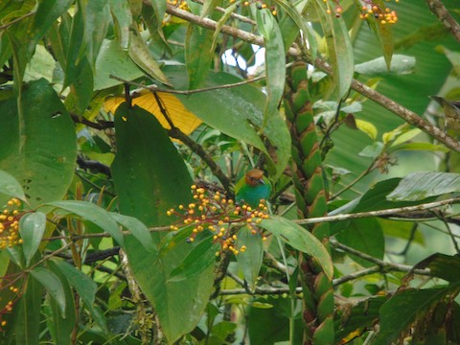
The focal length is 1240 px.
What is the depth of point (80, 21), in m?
1.38
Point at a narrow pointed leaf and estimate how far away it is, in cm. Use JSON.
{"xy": [272, 61], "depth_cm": 141.5}
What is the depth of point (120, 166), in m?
1.71
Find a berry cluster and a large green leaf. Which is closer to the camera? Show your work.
Berry cluster: pixel (218, 218), depth ≈ 149.5 cm
Large green leaf: pixel (150, 203), depth ≈ 168.7 cm
Comparison: 149.5 < 168.7
Closer: berry cluster
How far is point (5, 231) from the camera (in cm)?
146.6
